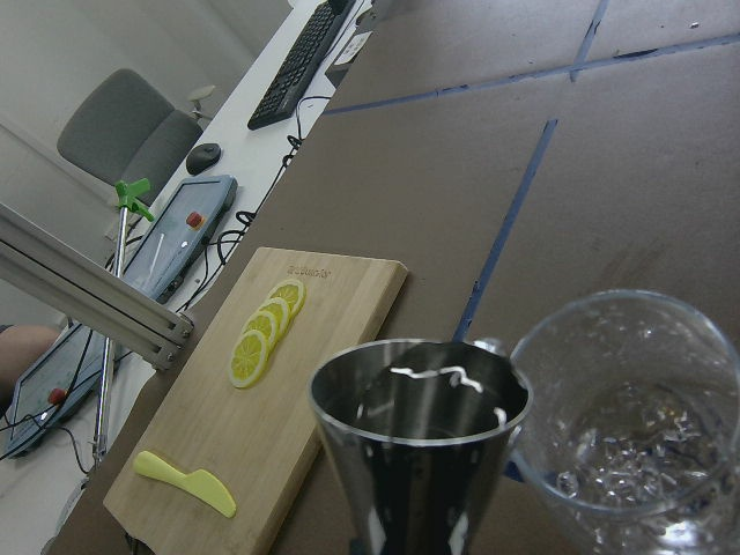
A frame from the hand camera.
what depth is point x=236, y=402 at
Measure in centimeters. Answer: 52.4 centimeters
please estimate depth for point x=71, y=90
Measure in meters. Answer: 2.312 meters
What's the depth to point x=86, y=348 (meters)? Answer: 1.009 meters
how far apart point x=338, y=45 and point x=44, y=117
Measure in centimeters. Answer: 169.1 centimeters
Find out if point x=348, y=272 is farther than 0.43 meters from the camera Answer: yes
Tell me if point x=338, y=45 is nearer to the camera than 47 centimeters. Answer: no
